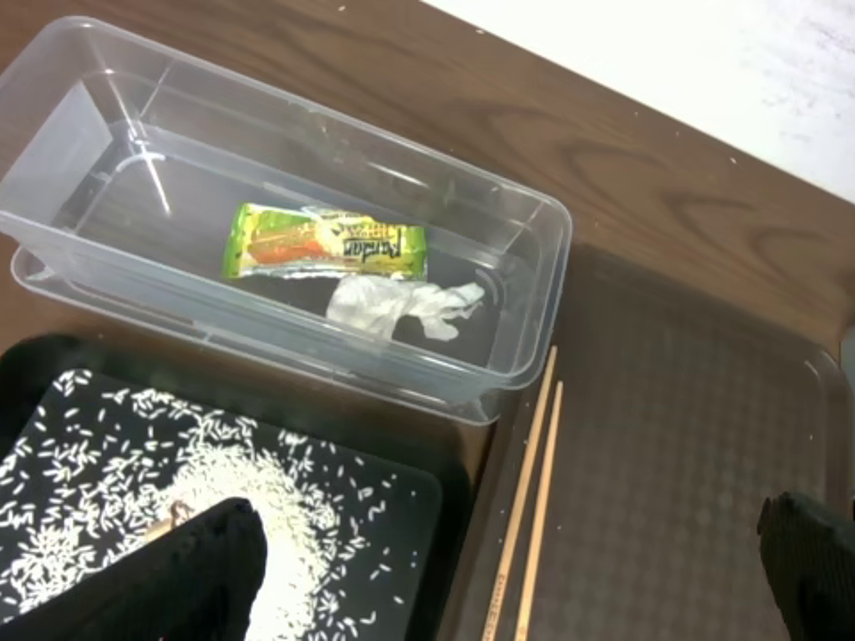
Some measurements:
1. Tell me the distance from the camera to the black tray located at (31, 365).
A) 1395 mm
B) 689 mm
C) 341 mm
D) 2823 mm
C)
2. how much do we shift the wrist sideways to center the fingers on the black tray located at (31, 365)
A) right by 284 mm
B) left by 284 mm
B)
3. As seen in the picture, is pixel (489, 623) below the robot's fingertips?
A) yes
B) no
A)
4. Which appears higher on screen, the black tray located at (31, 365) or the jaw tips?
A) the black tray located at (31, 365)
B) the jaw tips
A)
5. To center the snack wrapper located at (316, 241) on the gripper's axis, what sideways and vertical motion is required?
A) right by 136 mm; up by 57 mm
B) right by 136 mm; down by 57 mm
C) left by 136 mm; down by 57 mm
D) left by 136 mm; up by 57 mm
C)
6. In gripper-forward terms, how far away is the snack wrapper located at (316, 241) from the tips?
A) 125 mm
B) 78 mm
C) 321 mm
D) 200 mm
C)
